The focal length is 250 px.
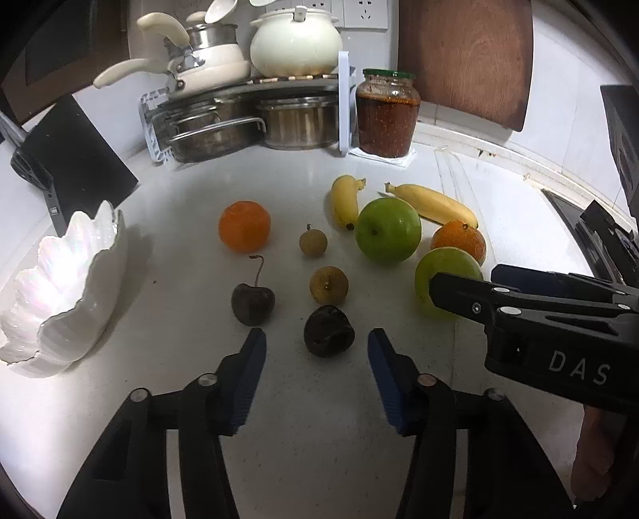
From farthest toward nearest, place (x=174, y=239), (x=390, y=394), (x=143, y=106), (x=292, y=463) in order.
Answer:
(x=143, y=106), (x=174, y=239), (x=292, y=463), (x=390, y=394)

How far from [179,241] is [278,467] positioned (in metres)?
0.224

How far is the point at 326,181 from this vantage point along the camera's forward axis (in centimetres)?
29.9

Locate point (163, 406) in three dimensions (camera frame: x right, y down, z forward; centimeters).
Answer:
(-5.1, 4.4, 6.0)

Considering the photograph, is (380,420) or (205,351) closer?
(380,420)

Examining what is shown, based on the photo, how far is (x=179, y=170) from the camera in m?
0.377

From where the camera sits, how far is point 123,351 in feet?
0.458

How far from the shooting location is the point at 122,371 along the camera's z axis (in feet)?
0.421

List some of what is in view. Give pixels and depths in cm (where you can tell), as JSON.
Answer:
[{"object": "black knife block", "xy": [76, 159]}, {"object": "white counter", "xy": [191, 191], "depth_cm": 30.6}, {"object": "wooden board", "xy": [467, 60]}, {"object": "dark plum", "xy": [329, 330], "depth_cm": 13.3}, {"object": "green apple", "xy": [388, 229], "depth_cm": 16.4}, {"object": "white shell-shaped bowl", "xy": [80, 288]}]

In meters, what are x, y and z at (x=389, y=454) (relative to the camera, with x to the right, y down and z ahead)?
(0.039, 0.097, 0.099)

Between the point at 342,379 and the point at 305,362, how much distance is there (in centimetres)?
2.5

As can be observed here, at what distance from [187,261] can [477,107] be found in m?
0.529

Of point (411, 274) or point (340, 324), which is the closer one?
point (340, 324)

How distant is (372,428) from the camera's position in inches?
4.36

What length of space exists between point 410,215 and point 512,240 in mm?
165

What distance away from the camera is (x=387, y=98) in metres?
0.277

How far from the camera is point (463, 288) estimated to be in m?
0.104

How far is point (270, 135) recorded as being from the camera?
0.376 m
